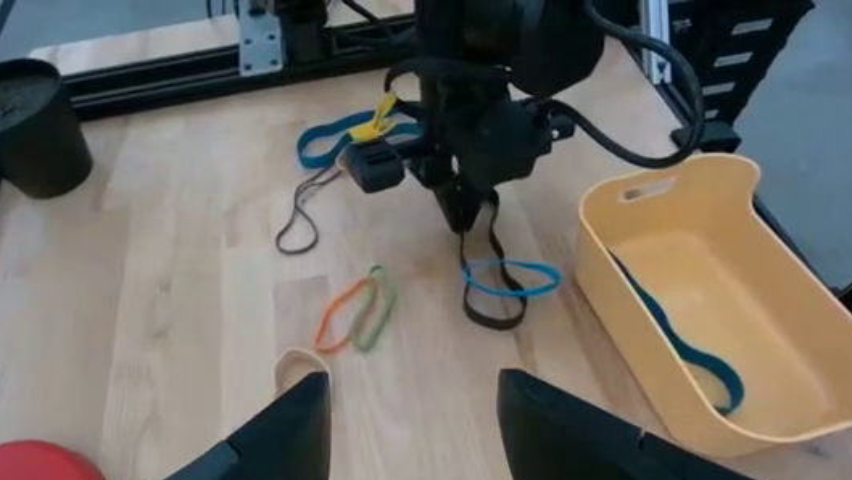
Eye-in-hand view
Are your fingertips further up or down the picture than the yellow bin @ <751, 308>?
down

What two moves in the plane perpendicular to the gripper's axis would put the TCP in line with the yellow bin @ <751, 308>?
right 28.6 centimetres / down 8.9 centimetres

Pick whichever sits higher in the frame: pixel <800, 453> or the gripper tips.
the gripper tips

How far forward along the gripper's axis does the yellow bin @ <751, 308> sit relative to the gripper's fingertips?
27.3 centimetres

